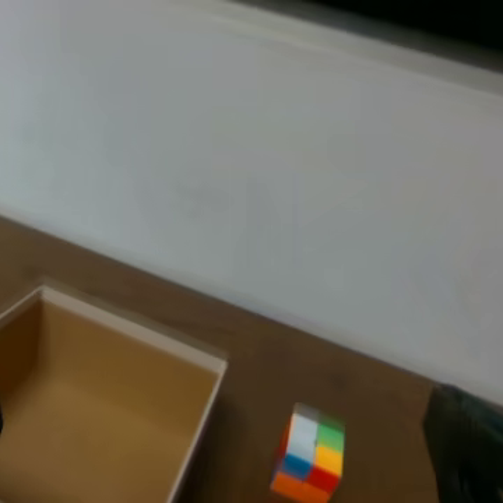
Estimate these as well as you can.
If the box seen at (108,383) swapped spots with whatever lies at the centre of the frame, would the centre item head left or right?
Left.

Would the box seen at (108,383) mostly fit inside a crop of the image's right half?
No.

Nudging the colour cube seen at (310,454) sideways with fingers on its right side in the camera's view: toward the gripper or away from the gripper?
Toward the gripper.

